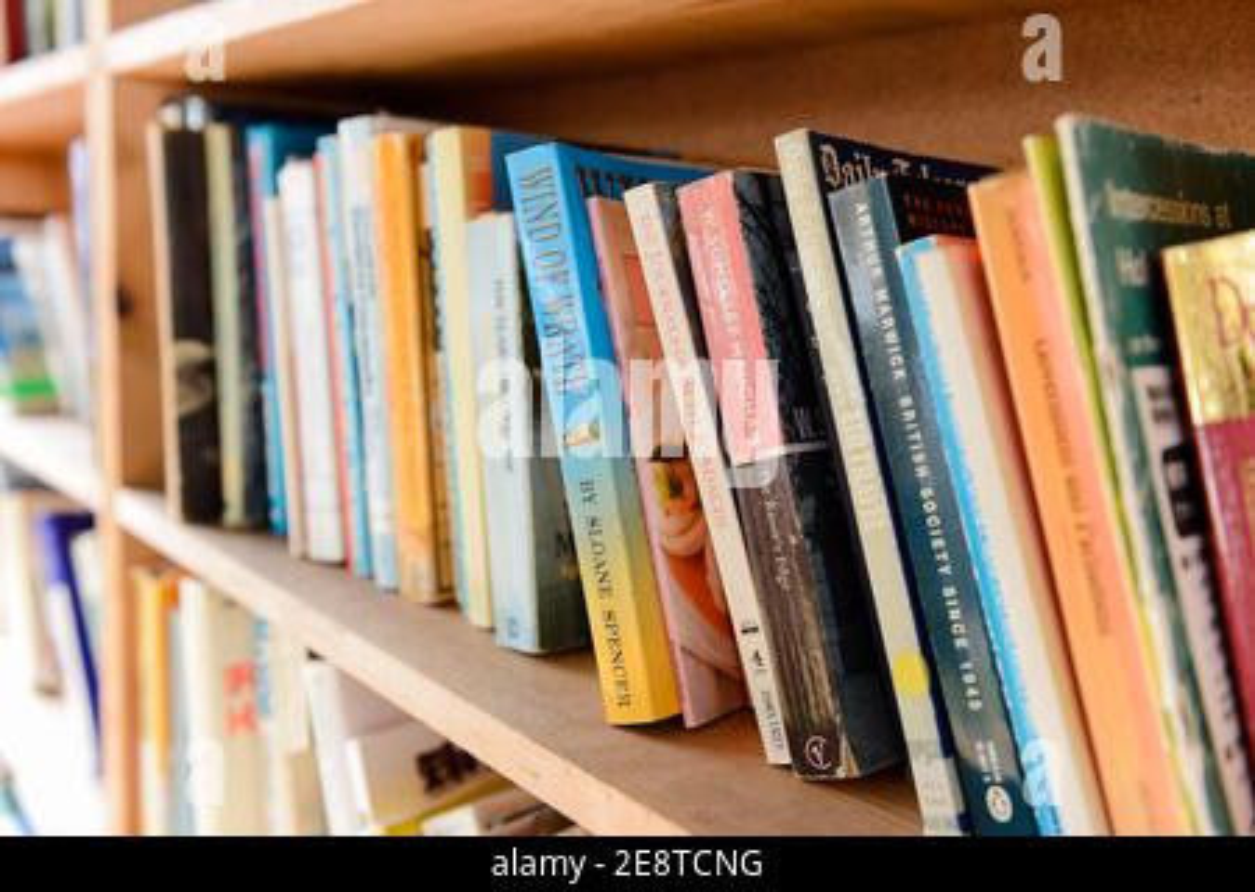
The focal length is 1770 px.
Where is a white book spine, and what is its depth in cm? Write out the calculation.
Pixel: (1005, 531)
Endpoints: (932, 246), (1077, 832)
Span in pixels = √((1077 - 932)² + (832 - 246)²) = 604 px
Actual span ≈ 16.3 cm
Depth = focal length · actual span / span in pixels = 1770 · 16.3 / 604 = 47.8 cm
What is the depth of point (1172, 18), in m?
0.60
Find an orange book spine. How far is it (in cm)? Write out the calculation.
Pixel: (1077, 508)
Endpoints: (999, 179), (1150, 832)
Span in pixels = √((1150 - 999)² + (832 - 179)²) = 670 px
Actual span ≈ 17.5 cm
Depth = focal length · actual span / span in pixels = 1770 · 17.5 / 670 = 46.2 cm
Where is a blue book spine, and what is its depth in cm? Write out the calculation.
Pixel: (930, 503)
Endpoints: (857, 185), (1002, 832)
Span in pixels = √((1002 - 857)² + (832 - 185)²) = 663 px
Actual span ≈ 18.9 cm
Depth = focal length · actual span / span in pixels = 1770 · 18.9 / 663 = 50.5 cm
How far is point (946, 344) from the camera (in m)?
0.48
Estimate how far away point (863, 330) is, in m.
0.51
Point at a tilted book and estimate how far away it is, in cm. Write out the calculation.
Pixel: (860, 444)
Endpoints: (815, 132), (932, 834)
Span in pixels = √((932 - 815)² + (834 - 132)²) = 712 px
Actual span ≈ 20.8 cm
Depth = focal length · actual span / span in pixels = 1770 · 20.8 / 712 = 51.7 cm
